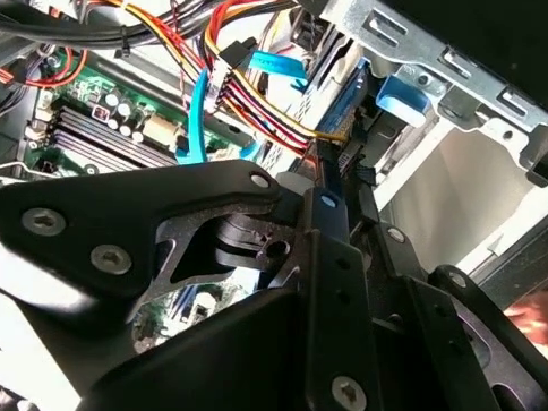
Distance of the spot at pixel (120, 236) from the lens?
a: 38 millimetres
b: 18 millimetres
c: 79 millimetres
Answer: c
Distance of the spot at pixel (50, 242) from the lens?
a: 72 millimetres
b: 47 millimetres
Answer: a
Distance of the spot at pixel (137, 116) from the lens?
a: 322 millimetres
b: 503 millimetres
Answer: a
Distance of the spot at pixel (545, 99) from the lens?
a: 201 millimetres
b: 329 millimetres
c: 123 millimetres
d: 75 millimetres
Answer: c
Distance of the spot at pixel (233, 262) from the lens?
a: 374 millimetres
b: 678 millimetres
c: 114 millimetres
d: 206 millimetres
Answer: c
